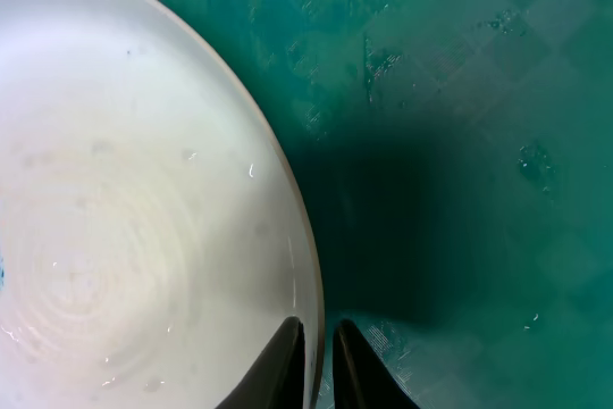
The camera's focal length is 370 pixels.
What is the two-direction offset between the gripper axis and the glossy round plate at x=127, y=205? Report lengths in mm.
Left: 61 millimetres, up: 22 millimetres.
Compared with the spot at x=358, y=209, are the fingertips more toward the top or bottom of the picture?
Bottom.
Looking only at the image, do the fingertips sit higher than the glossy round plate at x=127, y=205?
No.
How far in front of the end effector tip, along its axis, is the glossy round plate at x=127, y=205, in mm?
34 millimetres.
